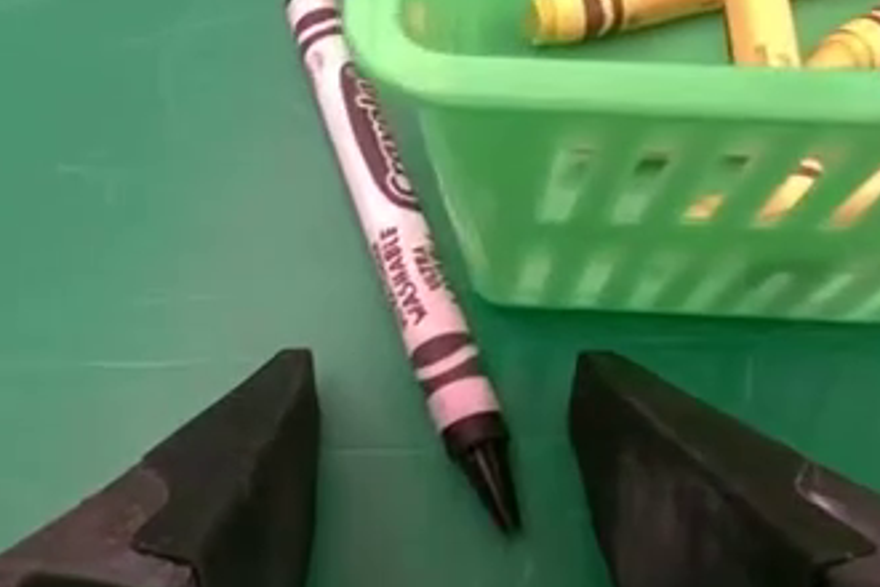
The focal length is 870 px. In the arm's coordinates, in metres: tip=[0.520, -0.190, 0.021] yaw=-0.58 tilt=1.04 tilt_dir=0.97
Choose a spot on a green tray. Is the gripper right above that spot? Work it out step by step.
Green tray: pixel (588, 134)
Spot straight below the gripper: (447, 397)
Error right in the image ~ 0.007 m
Error up in the image ~ 0.001 m
Image right, in the arm's axes = (cos(yaw), sin(yaw)) = (cos(-0.58), sin(-0.58)) = (0.836, -0.548)
Image up, in the arm's axes = (-sin(yaw), cos(yaw)) = (0.548, 0.836)
Move = error right * image right + error up * image up = 0.007 * (0.836, -0.548) + 0.001 * (0.548, 0.836) = (0.006, -0.003) m
Goal = tip + move = (0.520, -0.190) + (0.006, -0.003) = (0.526, -0.193) m
Distance to move = sqrt(0.006**2 + (-0.003)**2) = 0.007 m
Lined up (within 0.02 m)? 0.007 < 0.02, so yes
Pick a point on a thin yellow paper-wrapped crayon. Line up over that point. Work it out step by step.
Thin yellow paper-wrapped crayon: pixel (593, 9)
Spot straight below the gripper: (447, 397)
Error right in the image ~ 0.025 m
Error up in the image ~ 0.059 m
Image right, in the arm's axes = (cos(yaw), sin(yaw)) = (cos(-0.58), sin(-0.58)) = (0.836, -0.548)
Image up, in the arm's axes = (-sin(yaw), cos(yaw)) = (0.548, 0.836)
Move = error right * image right + error up * image up = 0.025 * (0.836, -0.548) + 0.059 * (0.548, 0.836) = (0.053, 0.036) m
Goal = tip + move = (0.520, -0.190) + (0.053, 0.036) = (0.573, -0.154) m
Distance to move = sqrt(0.053**2 + 0.036**2) = 0.064 m
Already lined up (within 0.02 m)? 0.064 >= 0.02, so no
